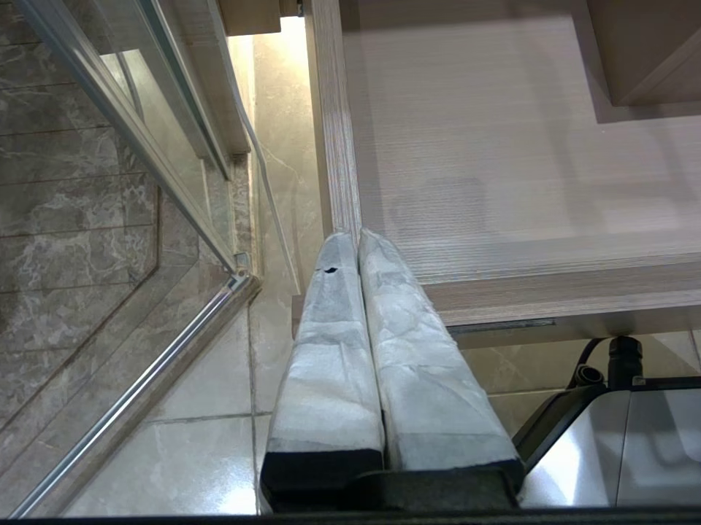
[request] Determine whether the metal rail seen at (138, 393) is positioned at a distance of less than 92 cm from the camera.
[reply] Yes
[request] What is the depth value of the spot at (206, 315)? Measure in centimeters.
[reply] 55.5 cm, roughly.
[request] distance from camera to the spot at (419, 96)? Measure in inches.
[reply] Around 16.6 in.
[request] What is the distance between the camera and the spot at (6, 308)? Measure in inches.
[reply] 21.6 in from the camera.
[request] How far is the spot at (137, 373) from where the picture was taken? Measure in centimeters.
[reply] Approximately 52.6 cm.
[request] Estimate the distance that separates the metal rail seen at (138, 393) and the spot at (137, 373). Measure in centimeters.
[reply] About 2.2 cm.
